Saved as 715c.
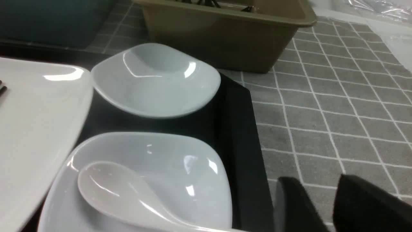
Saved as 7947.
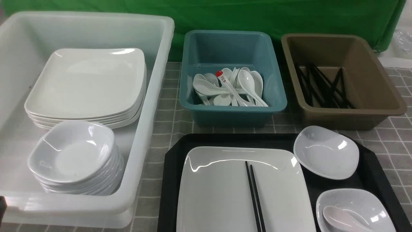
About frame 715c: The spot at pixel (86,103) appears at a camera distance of 11.6in.
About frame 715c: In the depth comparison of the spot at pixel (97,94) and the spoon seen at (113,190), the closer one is the spoon seen at (113,190).
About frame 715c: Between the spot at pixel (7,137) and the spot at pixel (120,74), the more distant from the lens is the spot at pixel (120,74).
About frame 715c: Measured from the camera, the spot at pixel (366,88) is 16.3in away.
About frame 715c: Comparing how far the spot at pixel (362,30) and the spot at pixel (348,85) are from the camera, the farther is the spot at pixel (362,30).
